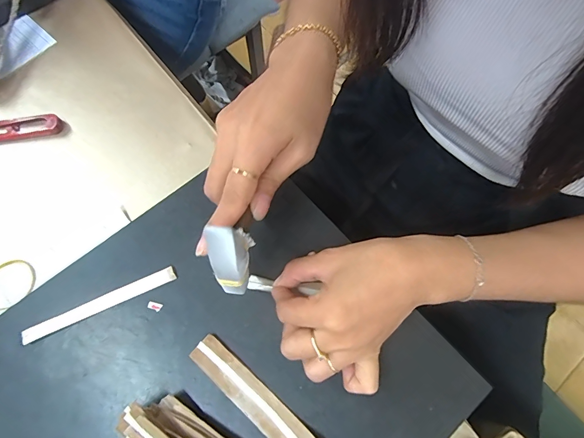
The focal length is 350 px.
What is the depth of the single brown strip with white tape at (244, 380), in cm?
26.8
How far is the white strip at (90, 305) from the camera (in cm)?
29.1
